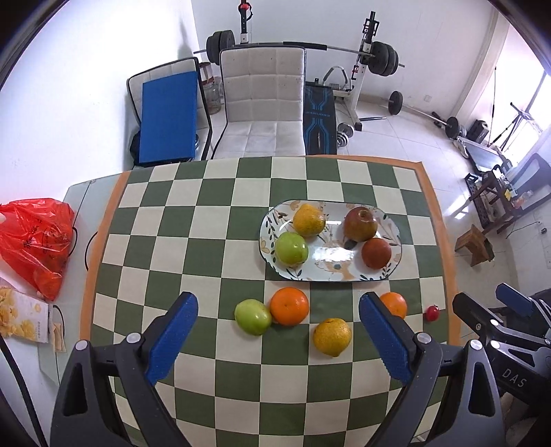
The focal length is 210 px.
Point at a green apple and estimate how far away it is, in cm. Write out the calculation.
Pixel: (291, 248)
Opposite edges: (278, 236), (303, 262)
Span in the image = sqrt((303 - 278)^2 + (262 - 236)^2) = 36 px
Physical span ≈ 5.8 cm
Depth = focal length * physical span / span in the image = 210 * 5.8 / 36 = 33.8 cm
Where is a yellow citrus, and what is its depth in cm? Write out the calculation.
Pixel: (309, 220)
Opposite edges: (295, 212), (322, 230)
Span in the image = sqrt((322 - 295)^2 + (230 - 212)^2) = 32 px
Physical span ≈ 5.6 cm
Depth = focal length * physical span / span in the image = 210 * 5.6 / 32 = 36.8 cm
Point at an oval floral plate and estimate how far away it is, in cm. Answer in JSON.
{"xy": [270, 237], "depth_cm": 38.3}
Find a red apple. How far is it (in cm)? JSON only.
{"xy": [360, 224], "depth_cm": 34.2}
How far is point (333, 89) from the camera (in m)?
1.646
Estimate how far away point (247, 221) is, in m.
0.413
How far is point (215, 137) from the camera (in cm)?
102.3
